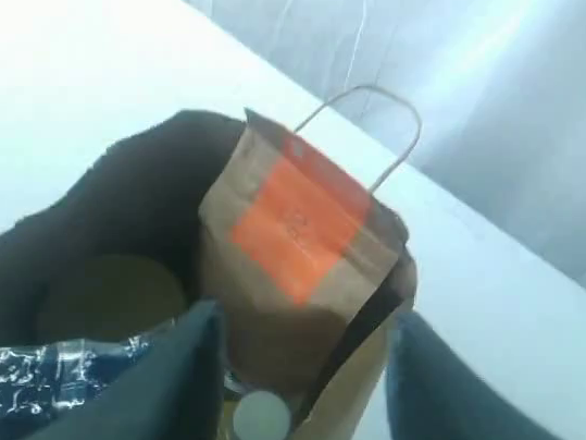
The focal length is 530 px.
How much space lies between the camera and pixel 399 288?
0.289 m

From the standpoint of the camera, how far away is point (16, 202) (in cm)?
59.4

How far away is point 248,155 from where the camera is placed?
12.88 inches

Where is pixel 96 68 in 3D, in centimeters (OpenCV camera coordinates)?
(-27.1, -21.0, 74.6)

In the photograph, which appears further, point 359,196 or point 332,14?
point 332,14

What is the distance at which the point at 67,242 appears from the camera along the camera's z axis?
0.339 metres

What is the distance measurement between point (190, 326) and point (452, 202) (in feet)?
2.097

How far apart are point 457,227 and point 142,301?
0.433m

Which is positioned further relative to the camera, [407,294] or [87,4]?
[87,4]

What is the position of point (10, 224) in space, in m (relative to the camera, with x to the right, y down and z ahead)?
(-0.295, 0.005, 0.575)

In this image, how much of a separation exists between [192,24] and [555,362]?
69.4 cm

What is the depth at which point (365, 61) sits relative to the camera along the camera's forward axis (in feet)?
2.482

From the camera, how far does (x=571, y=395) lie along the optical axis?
21.53 inches

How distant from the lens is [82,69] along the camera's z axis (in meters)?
0.740

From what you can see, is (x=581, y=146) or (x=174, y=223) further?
(x=581, y=146)

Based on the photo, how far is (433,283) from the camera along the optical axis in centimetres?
61.2

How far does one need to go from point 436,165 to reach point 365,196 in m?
0.517

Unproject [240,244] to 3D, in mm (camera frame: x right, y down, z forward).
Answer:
(-32, 15, 335)

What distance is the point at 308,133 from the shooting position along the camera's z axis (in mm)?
745

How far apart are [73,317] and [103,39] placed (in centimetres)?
55.9

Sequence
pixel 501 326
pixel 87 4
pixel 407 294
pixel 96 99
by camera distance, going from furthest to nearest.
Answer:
pixel 87 4 → pixel 96 99 → pixel 501 326 → pixel 407 294

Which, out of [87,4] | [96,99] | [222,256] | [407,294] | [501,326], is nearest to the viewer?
[407,294]
